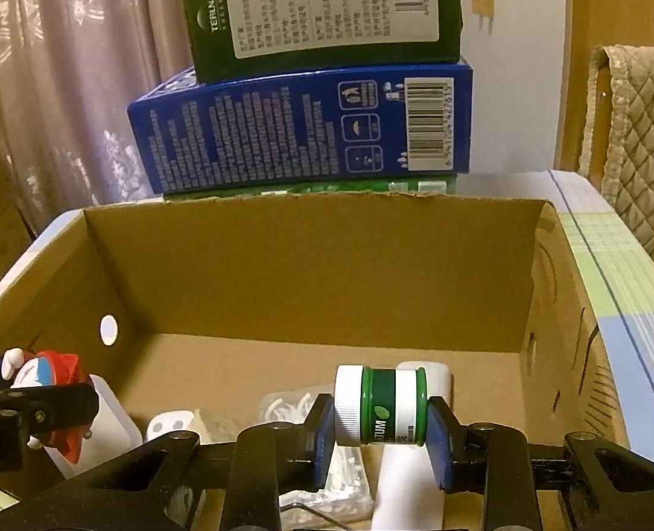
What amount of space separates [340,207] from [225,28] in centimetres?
17.2

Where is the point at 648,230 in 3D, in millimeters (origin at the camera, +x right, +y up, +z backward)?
(416, 54, -483)

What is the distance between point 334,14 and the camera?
29.0 centimetres

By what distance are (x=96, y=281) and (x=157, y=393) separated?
10.2cm

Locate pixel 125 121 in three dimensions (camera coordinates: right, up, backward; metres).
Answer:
(-0.701, 0.498, -1.395)

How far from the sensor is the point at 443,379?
0.287 m

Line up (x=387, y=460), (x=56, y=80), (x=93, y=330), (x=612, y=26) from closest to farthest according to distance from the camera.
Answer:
(x=387, y=460) < (x=93, y=330) < (x=612, y=26) < (x=56, y=80)

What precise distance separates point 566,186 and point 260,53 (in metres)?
0.410

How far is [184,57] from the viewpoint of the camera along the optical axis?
4.008ft

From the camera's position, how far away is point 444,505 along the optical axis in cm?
22.3

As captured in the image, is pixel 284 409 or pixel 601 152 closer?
pixel 284 409

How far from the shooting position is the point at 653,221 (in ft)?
1.565

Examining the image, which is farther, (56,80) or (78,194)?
(78,194)

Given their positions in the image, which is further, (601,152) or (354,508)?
(601,152)

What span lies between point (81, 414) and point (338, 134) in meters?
0.264

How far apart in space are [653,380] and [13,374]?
0.418 metres

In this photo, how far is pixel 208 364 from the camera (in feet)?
1.141

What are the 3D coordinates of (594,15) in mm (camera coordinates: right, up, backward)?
(313, 316, -420)

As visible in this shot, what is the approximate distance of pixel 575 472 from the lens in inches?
2.76

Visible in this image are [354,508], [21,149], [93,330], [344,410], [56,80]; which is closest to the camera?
[344,410]

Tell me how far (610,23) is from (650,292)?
344 mm

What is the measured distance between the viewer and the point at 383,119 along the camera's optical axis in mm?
329

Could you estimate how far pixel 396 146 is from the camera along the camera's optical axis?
34.0 cm
